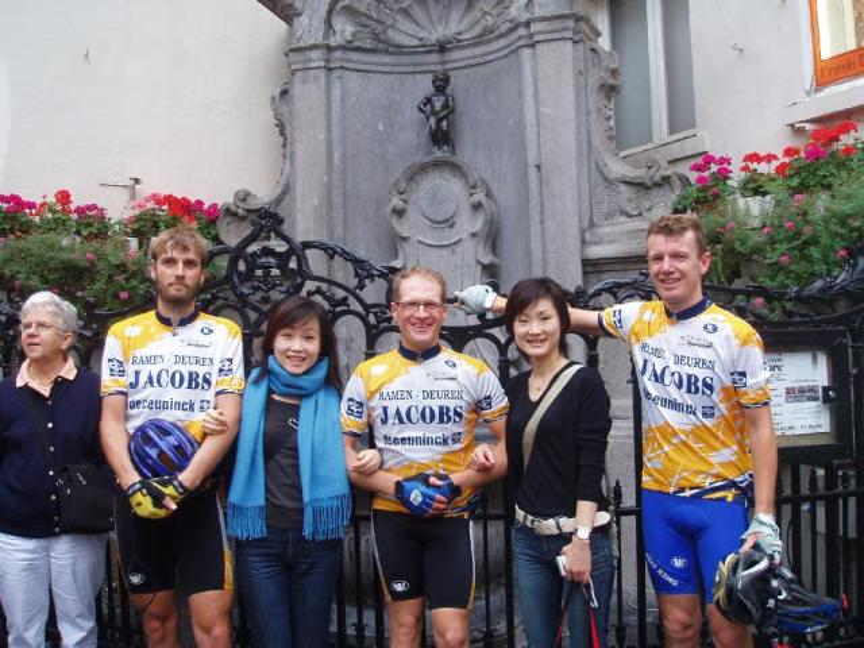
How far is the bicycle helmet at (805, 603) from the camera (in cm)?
256.8
